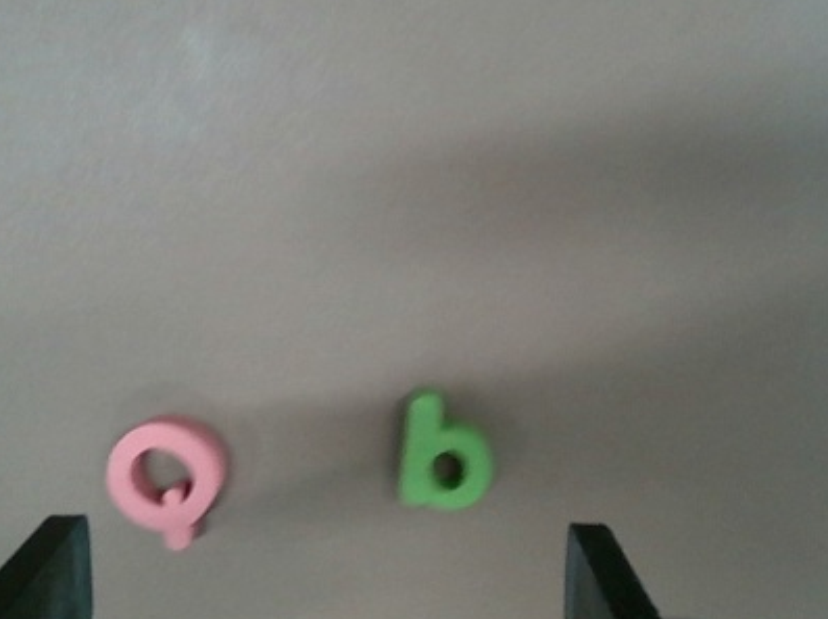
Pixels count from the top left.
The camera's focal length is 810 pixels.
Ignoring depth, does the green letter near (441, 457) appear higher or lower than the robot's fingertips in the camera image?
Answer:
In the camera image, the green letter near (441, 457) appears higher than the robot's fingertips.
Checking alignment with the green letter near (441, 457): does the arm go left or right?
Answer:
Right, I think.
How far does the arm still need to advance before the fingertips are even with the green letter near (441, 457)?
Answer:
68 mm.
